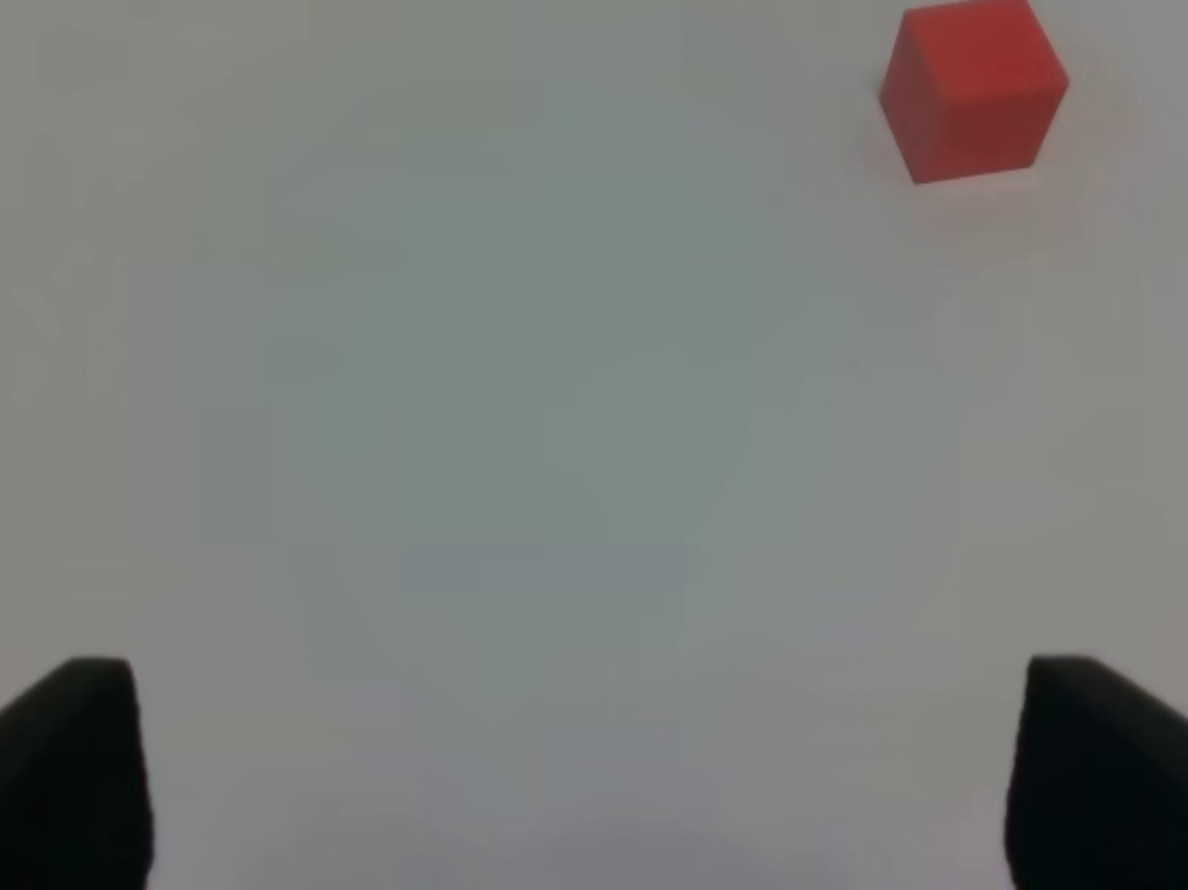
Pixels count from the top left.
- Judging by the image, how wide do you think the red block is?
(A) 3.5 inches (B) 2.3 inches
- B
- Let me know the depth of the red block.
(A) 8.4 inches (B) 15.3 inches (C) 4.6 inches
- B
